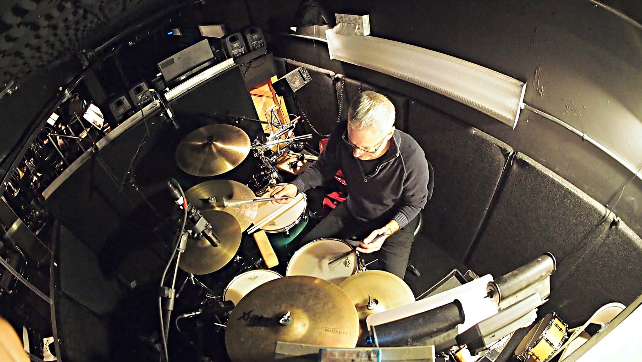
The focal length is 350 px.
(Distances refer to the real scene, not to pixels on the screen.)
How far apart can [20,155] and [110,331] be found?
1.06 m

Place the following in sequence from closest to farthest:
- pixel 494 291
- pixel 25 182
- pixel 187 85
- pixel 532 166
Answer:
pixel 494 291
pixel 25 182
pixel 532 166
pixel 187 85

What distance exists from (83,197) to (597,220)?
2.79 m

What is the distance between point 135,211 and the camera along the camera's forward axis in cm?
252

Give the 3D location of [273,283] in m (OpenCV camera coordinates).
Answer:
(-0.22, 0.47, 1.59)

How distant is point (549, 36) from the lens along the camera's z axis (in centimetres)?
156

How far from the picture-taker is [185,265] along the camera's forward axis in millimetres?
2003

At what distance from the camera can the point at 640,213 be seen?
154cm

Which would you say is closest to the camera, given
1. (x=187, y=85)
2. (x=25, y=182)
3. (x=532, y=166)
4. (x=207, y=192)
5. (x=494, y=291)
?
(x=494, y=291)

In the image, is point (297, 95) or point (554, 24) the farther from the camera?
point (297, 95)

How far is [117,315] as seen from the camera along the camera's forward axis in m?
1.91

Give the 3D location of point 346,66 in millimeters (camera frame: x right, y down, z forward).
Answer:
(203, -916, 2810)

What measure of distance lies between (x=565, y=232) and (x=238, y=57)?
8.82ft

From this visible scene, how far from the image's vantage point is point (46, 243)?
125 centimetres

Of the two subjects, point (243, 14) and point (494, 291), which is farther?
point (243, 14)

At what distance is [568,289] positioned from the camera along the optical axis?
196cm

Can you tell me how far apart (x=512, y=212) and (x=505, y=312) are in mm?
1375

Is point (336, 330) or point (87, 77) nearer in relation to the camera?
point (336, 330)

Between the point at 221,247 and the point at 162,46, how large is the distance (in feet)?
4.98

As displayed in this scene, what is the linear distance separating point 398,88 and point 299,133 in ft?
3.99

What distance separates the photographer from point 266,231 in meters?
2.36

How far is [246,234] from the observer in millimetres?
2406

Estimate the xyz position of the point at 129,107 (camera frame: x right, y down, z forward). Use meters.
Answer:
(-1.35, -0.52, 2.48)
